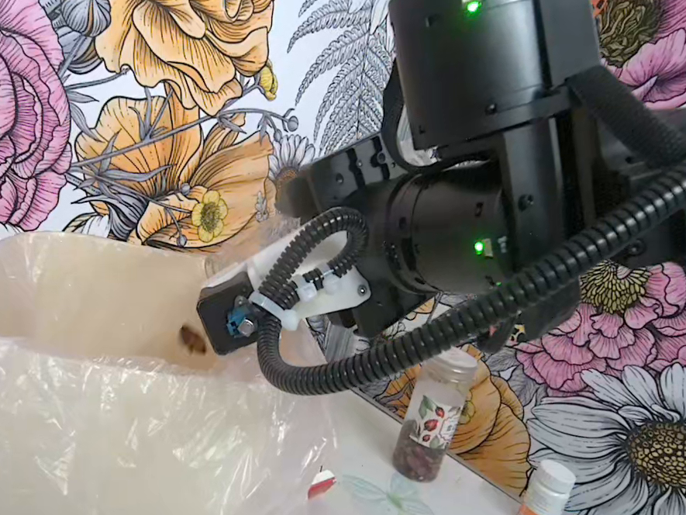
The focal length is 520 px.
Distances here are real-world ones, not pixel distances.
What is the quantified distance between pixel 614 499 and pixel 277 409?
674 millimetres

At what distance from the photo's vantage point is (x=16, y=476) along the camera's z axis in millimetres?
211

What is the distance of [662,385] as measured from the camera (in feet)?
2.311

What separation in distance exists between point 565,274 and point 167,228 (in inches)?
22.47

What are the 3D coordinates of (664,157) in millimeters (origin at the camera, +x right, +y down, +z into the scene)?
(111, -32, 202)

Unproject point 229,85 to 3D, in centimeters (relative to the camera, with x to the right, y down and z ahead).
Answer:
(-14.8, -20.2, 67.4)

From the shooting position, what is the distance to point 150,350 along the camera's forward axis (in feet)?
1.379

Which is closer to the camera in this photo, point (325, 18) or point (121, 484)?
point (121, 484)

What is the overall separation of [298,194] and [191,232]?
417 mm

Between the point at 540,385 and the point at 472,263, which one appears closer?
the point at 472,263

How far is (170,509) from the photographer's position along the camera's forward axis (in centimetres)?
22.3

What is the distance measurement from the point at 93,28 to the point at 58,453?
1.475ft

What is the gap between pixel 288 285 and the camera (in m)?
0.266

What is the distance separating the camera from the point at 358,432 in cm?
77.0

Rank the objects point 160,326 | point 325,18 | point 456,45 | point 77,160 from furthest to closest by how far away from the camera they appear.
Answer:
point 325,18
point 77,160
point 160,326
point 456,45

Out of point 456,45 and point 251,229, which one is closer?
point 456,45

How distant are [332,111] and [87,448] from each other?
68.1 cm

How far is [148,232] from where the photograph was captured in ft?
2.084

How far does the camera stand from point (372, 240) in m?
0.282

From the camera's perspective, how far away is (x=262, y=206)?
77.5cm

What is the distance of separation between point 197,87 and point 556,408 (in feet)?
2.111

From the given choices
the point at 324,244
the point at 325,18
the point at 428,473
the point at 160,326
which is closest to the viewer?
the point at 324,244

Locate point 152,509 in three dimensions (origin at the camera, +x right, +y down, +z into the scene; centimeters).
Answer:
(-8.8, 10.9, 22.3)
